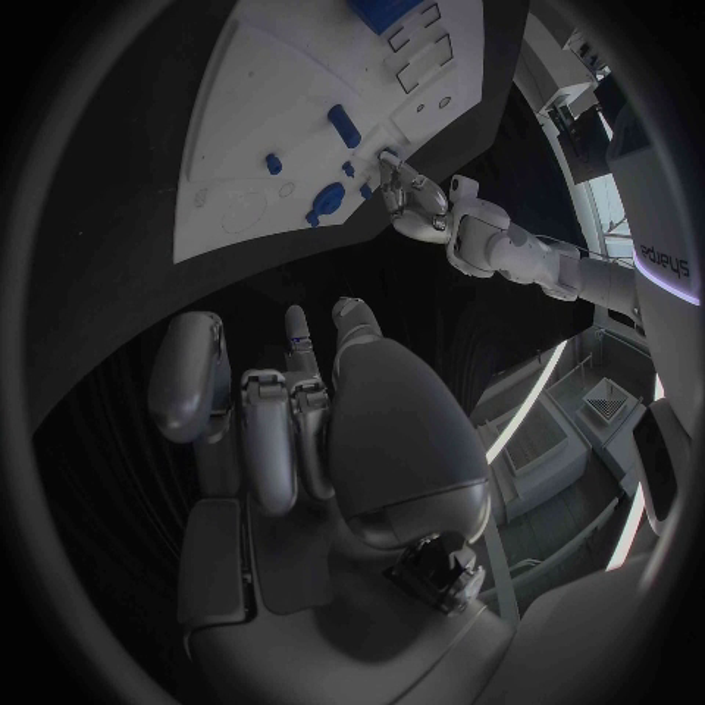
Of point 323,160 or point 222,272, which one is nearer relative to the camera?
point 323,160

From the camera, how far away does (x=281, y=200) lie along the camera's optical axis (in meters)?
0.23

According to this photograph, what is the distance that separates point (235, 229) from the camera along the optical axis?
221 millimetres

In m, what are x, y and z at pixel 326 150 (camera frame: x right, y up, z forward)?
(-0.024, 0.185, 0.181)

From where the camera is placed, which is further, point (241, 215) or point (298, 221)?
point (298, 221)

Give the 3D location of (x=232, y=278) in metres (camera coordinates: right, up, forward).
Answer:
(-0.221, 0.114, 0.334)

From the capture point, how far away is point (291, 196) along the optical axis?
240 millimetres

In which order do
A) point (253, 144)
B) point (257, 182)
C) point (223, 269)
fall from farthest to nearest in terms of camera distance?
point (223, 269), point (257, 182), point (253, 144)

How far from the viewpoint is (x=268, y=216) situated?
246 millimetres

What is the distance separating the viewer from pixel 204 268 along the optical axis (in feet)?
0.80

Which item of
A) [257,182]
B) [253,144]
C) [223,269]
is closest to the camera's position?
[253,144]

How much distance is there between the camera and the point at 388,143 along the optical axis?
0.23 m

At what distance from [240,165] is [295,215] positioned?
17.1 cm

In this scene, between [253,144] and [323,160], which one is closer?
[253,144]

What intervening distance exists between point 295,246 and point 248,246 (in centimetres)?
14.4

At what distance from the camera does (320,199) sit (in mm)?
278

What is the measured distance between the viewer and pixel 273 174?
0.15m

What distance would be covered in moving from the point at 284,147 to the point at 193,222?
116 millimetres

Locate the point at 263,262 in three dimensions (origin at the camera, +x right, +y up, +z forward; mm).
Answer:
(-173, 149, 371)

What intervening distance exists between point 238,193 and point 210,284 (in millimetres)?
174

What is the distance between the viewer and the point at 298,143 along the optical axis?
149 mm

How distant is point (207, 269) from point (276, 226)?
12.3cm

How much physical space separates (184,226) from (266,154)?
4.20 inches
